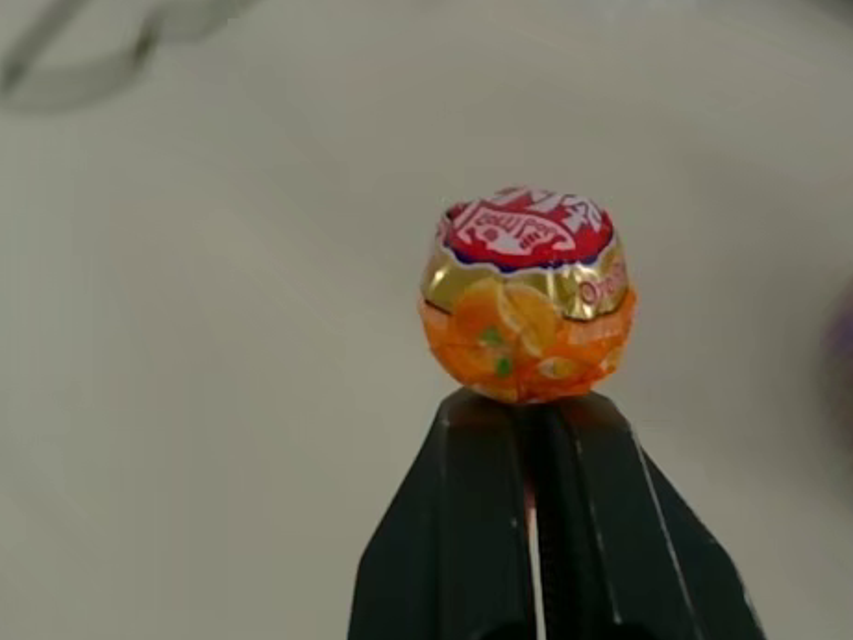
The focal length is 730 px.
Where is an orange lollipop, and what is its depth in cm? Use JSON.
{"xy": [524, 293], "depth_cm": 8.3}
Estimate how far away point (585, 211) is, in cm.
9.1
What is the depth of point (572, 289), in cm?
8.4
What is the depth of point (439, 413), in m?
0.086
